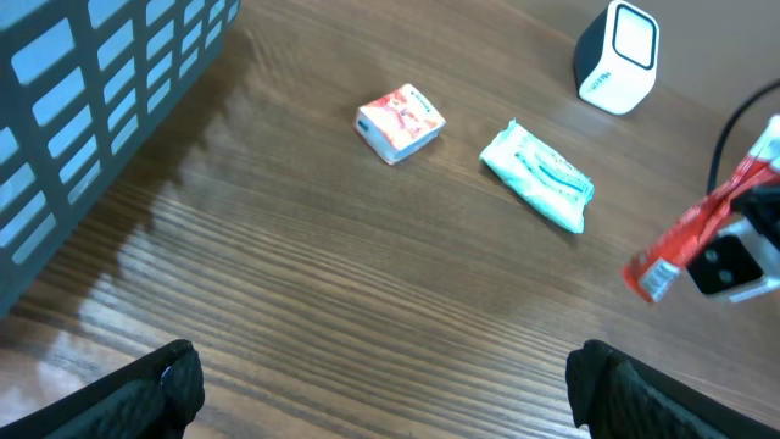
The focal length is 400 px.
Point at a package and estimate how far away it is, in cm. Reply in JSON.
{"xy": [531, 168], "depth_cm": 38.6}
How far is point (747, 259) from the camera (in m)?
0.289
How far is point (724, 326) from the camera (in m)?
0.429
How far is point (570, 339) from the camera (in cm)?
34.4
